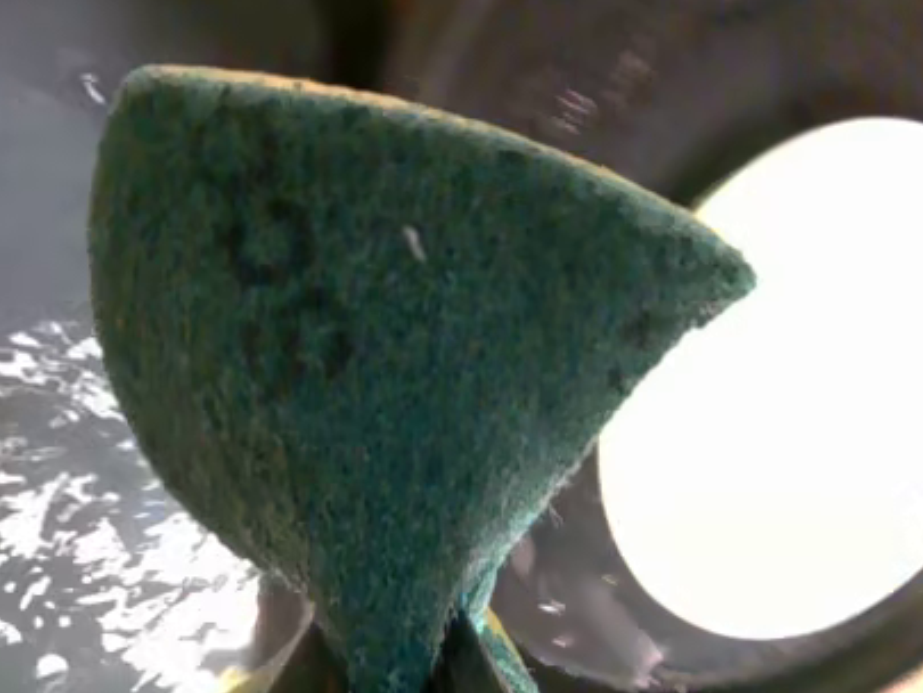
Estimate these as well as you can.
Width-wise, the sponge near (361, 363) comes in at 6 cm.
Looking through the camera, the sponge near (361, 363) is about 7 cm away.
